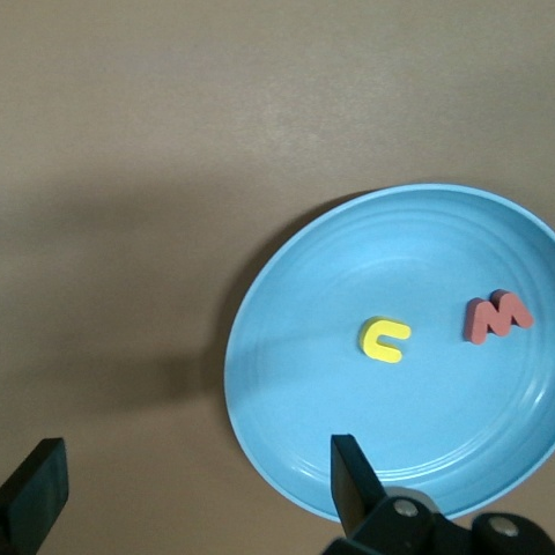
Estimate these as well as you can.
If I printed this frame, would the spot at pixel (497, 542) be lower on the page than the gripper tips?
yes
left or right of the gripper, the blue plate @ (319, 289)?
right
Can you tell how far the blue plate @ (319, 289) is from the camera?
0.241 metres
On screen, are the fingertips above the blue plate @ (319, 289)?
no
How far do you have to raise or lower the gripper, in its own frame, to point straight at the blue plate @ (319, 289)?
0.045 metres up
